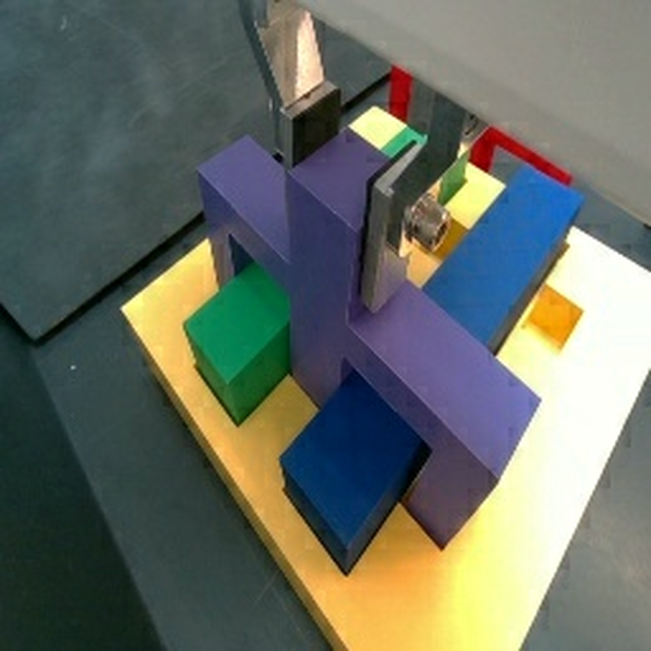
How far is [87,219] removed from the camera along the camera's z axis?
0.304m

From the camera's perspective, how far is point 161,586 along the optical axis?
0.694ft

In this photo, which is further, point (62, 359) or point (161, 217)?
point (161, 217)

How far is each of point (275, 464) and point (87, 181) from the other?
237mm

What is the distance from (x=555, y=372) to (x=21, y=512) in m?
0.259

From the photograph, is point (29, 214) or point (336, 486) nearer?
point (336, 486)

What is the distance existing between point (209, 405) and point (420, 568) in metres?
0.114

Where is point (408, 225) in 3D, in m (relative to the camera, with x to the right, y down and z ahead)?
(0.026, -0.023, 0.116)

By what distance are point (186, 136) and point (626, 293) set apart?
1.077ft

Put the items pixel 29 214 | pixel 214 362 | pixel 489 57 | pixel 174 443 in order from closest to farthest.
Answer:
pixel 489 57 → pixel 214 362 → pixel 174 443 → pixel 29 214

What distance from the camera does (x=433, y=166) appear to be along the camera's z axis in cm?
10.6

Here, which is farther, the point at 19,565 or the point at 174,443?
the point at 174,443

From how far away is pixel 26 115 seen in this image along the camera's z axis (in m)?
0.285

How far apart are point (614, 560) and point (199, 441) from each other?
0.229 m

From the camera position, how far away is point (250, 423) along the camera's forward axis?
0.196 meters

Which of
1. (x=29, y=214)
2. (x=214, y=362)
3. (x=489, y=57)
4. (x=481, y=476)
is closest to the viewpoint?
(x=489, y=57)

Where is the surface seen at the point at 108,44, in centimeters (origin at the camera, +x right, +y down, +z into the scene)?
(-16.5, -16.8, 31.0)

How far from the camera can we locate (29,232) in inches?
11.25

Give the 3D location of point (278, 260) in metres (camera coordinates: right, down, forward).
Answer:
(-0.016, -0.021, 0.163)

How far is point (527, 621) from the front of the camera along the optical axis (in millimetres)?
150

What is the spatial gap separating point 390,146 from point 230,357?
0.148m

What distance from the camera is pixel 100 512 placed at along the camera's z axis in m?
0.231

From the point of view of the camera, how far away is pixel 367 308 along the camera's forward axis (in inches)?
5.90
